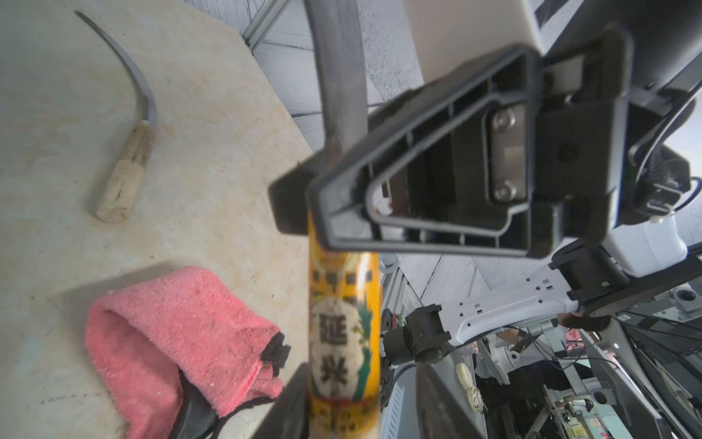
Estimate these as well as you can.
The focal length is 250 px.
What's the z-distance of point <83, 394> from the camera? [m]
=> 0.179
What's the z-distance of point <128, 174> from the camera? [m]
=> 0.249
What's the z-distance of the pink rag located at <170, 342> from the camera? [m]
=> 0.188
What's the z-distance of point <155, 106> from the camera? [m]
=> 0.326
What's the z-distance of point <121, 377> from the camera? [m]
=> 0.183
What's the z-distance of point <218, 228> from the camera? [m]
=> 0.328
